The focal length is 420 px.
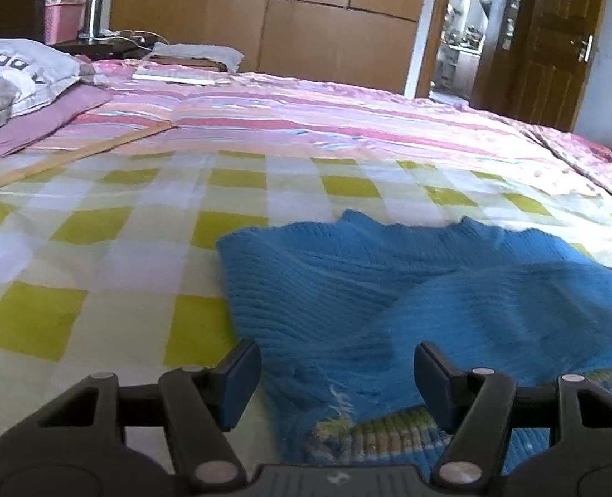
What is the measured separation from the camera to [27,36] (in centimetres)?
93.3

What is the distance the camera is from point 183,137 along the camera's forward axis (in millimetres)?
550

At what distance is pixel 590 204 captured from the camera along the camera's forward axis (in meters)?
0.538

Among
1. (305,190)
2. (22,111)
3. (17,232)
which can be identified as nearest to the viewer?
(17,232)

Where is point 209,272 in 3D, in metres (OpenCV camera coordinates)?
(-0.060, 0.015, 0.257)

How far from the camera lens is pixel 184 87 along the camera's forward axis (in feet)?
2.872

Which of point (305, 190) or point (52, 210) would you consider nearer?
point (52, 210)

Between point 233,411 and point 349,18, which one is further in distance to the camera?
point 349,18

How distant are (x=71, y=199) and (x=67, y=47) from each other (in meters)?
1.111

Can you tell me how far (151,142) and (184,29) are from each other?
1.763 m

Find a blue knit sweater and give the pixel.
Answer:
(446, 301)

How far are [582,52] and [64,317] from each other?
9.266 feet

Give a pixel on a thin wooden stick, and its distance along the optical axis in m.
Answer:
[25, 172], 0.374 m

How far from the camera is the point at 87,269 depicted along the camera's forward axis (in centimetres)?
24.1

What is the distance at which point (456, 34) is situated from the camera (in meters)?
4.683

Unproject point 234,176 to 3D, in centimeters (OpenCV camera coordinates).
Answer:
(-7.3, -7.2, 41.1)

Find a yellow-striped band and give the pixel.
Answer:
(390, 429)

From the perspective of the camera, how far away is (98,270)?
9.49 inches

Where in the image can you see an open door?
(552, 33)

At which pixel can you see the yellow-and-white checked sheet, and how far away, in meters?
(111,223), 0.295 meters

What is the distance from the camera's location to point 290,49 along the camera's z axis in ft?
6.623

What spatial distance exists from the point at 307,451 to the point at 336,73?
7.287 ft
